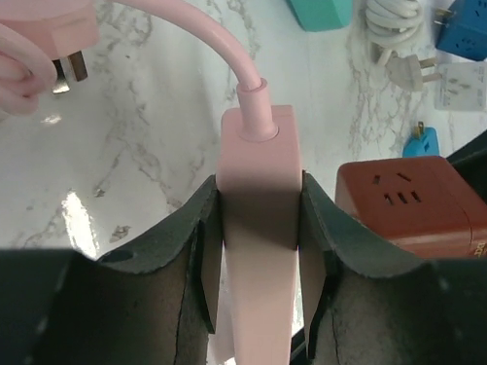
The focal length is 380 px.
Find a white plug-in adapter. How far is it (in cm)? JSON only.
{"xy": [468, 88], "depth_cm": 46.2}
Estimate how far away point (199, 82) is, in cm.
22.2
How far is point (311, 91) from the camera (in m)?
0.299
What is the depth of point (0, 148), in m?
0.153
